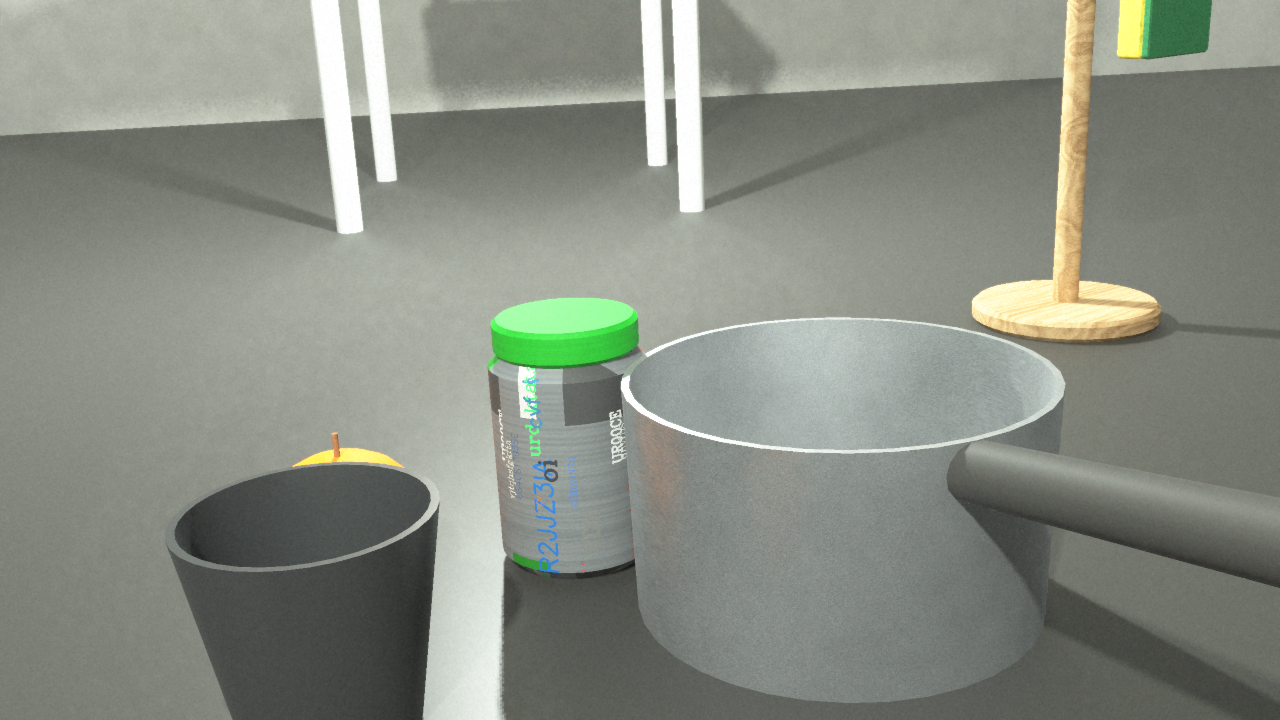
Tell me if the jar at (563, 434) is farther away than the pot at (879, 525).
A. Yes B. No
A
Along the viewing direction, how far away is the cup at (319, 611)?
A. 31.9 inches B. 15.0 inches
B
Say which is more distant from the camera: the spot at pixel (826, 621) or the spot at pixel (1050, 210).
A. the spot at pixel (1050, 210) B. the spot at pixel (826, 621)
A
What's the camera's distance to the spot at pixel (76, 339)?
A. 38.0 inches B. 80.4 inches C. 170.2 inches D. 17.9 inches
A
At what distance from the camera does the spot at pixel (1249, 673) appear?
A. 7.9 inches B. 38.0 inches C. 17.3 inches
C
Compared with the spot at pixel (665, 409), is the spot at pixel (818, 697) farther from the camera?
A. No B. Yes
A
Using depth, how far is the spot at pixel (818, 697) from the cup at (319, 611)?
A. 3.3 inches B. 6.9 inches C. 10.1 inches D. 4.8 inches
B
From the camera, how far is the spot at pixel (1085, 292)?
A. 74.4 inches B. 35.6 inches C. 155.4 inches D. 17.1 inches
B
